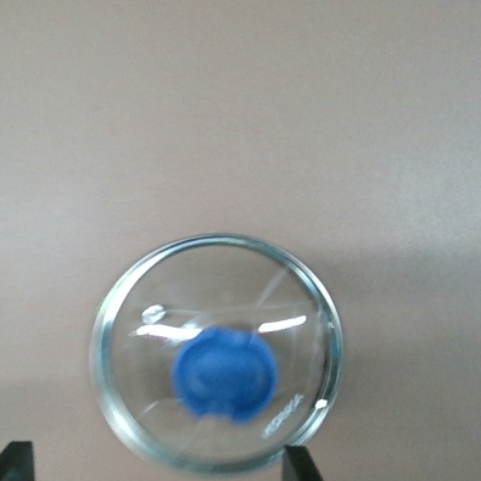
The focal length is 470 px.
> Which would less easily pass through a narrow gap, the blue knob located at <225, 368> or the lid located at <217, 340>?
The lid.
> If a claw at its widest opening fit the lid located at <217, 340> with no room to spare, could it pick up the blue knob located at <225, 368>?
Yes.
